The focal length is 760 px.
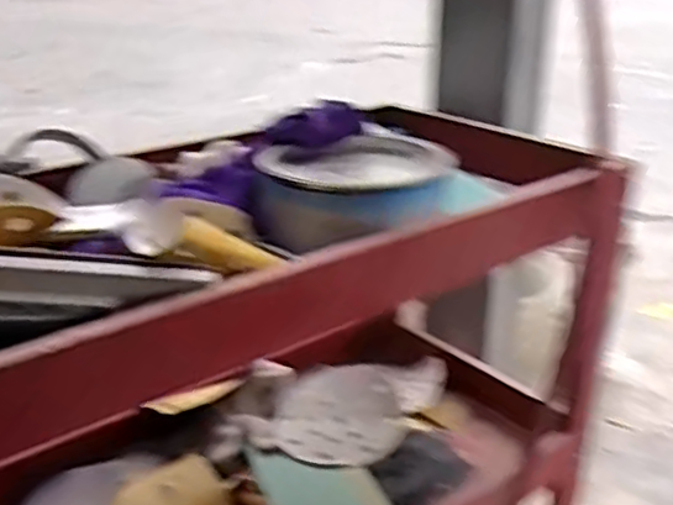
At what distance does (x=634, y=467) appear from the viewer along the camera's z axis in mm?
1406

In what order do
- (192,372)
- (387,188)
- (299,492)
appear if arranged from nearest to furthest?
(192,372) → (387,188) → (299,492)

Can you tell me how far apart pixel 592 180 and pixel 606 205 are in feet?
0.171

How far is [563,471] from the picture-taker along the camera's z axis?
836 millimetres

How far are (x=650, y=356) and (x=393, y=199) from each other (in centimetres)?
145.2

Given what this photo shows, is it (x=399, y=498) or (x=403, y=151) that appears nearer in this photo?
(x=403, y=151)

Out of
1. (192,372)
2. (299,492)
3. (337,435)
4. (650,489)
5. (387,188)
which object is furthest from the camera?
(650,489)

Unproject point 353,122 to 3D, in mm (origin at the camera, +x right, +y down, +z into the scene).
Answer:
(14, -111, 656)

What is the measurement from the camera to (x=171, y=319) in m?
0.449

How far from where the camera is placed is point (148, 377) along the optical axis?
0.454 m

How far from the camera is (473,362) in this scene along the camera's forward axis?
102.5 centimetres

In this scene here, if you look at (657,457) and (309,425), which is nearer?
(309,425)

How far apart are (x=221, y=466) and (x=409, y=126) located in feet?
1.506

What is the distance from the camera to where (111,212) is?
60.5 centimetres

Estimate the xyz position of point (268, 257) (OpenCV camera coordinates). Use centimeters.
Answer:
(-4.5, 0.3, 49.6)

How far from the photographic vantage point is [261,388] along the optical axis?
2.936 ft

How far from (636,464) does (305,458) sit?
866 millimetres

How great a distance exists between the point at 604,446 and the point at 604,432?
0.038 m

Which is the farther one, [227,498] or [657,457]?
[657,457]

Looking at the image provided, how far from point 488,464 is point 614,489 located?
575mm

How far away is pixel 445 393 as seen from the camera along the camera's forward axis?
939 millimetres

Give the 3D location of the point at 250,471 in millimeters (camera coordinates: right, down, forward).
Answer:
(-94, 238, 818)

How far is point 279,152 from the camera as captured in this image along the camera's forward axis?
0.621 metres
